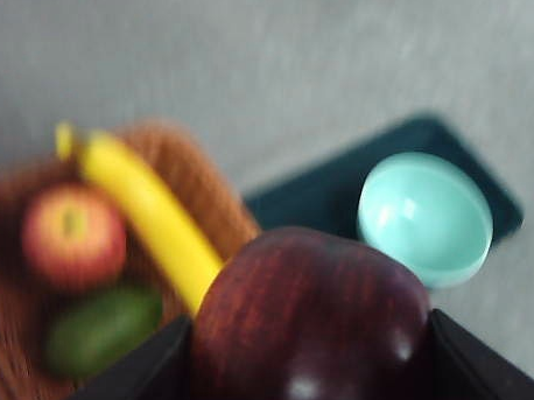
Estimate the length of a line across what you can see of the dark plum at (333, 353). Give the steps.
Real size ≈ 4.5 cm
Endpoints: (191, 353), (423, 353)
Size in the image = 423 - 191 = 232 px
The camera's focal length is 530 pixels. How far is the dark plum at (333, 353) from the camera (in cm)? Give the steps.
Depth = focal length · real size / size in the image = 530 · 4.5 / 232 = 10.3 cm
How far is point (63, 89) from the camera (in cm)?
49.3
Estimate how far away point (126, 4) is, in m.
0.559
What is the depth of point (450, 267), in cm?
46.4
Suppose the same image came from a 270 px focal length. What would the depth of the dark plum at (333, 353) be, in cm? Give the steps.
Depth = focal length · real size / size in the image = 270 · 4.5 / 232 = 5.2 cm
